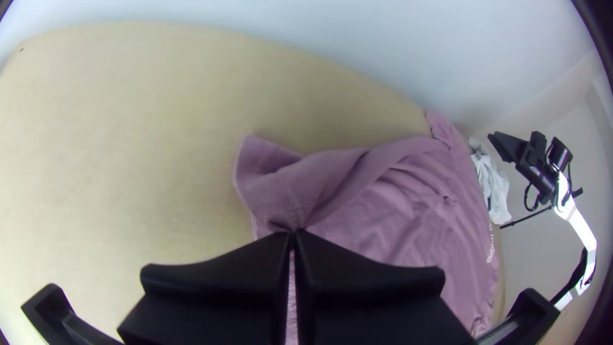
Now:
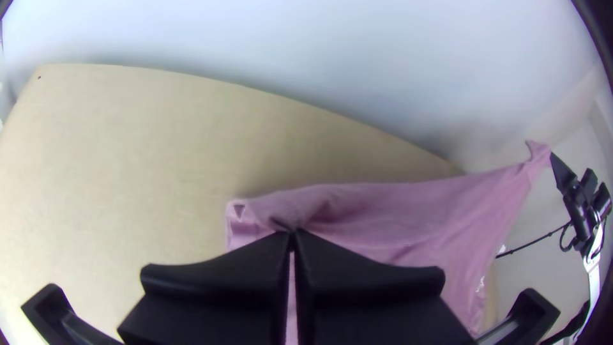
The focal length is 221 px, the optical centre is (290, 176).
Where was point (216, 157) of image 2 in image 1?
[226, 105]
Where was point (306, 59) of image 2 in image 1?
[311, 15]
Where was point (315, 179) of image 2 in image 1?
[339, 132]
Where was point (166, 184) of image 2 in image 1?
[166, 138]
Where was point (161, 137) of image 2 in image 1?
[158, 85]
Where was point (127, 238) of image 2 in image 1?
[117, 211]
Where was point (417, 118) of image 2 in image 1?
[422, 82]
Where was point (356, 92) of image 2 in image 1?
[363, 53]
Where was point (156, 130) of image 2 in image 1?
[152, 79]
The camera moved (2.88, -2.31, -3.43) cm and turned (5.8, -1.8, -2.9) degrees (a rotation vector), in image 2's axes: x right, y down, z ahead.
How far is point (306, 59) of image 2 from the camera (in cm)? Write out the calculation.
In image 1: (311, 15)
Lens distortion: too large to triangulate
Depth ≈ 34.6 cm
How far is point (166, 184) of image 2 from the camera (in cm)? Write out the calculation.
In image 1: (166, 138)
Lens distortion: too large to triangulate
Depth ≈ 16.9 cm
